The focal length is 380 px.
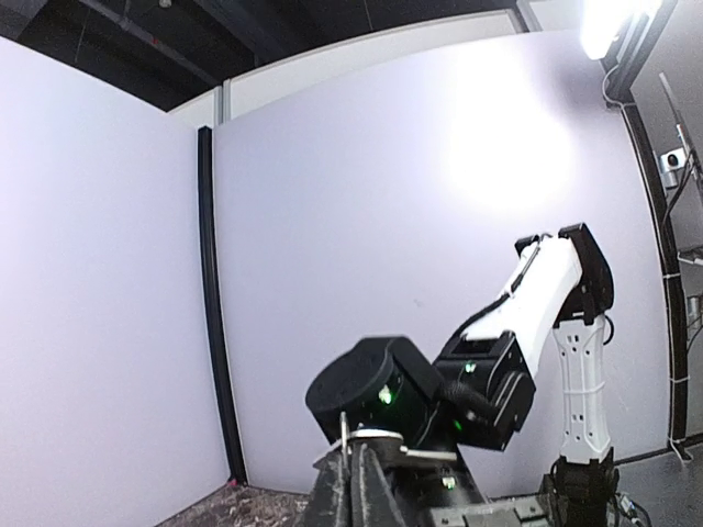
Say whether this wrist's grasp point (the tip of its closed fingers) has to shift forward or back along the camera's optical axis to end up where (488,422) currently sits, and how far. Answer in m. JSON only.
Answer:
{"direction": "forward", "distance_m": 0.119}

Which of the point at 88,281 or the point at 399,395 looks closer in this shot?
the point at 399,395

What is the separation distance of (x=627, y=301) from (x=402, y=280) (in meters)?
0.456

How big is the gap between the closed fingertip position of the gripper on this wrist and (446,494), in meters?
0.124

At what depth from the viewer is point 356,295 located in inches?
30.67

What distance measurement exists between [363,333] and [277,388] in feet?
0.833

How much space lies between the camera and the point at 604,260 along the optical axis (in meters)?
0.369

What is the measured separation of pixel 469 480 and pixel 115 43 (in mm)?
3706

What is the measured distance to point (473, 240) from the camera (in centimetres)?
69.3

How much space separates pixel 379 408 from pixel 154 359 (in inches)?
27.17

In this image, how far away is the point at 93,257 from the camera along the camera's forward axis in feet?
2.029

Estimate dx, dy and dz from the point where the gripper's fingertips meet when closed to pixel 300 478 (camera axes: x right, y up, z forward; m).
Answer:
(-0.104, -0.458, 0.713)

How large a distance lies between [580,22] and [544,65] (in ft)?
1.276

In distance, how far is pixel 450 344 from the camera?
30.7 cm

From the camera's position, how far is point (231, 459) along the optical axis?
848mm

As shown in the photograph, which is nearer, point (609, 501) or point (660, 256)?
point (609, 501)

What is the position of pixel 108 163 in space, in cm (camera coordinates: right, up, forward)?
(-49.3, 21.5, 66.9)

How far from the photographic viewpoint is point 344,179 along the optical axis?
0.803m

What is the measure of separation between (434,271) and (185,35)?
323.2 centimetres

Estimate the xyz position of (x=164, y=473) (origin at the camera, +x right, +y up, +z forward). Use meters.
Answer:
(-0.378, -0.443, 0.655)

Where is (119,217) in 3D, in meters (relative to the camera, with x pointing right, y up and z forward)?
(-0.466, 0.098, 0.690)

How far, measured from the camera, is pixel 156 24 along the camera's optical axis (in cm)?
247.4

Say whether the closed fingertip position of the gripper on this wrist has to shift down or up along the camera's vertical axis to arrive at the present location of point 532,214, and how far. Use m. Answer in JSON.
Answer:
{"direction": "up", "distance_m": 0.150}

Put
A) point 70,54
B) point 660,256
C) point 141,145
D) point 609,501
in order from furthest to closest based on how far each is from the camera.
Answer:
point 70,54
point 141,145
point 660,256
point 609,501

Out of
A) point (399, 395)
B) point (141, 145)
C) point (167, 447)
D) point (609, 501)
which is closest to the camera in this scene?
point (399, 395)

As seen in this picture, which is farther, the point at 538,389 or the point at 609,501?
the point at 538,389

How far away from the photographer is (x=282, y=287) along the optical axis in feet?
2.782
